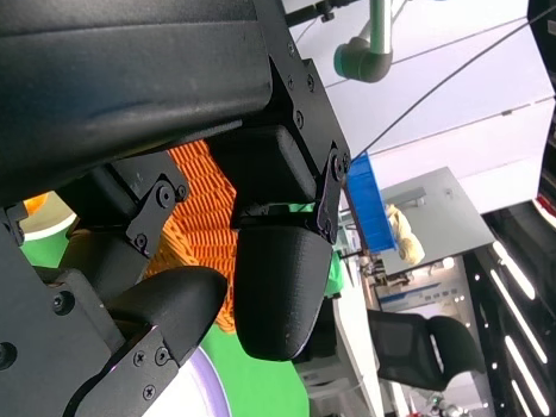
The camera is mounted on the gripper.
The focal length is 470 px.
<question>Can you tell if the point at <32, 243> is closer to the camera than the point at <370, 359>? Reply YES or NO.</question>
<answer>YES</answer>
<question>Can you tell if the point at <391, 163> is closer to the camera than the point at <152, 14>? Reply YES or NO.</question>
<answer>NO</answer>
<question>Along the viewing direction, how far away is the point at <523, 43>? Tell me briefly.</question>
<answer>1.89 m from the camera.</answer>
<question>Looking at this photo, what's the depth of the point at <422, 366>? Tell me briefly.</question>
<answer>The point at <422, 366> sits about 1.98 m away.</answer>
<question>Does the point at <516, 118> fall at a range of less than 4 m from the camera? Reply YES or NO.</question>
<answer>YES</answer>
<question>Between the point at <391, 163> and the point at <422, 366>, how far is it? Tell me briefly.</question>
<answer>That's roughly 0.89 m.</answer>
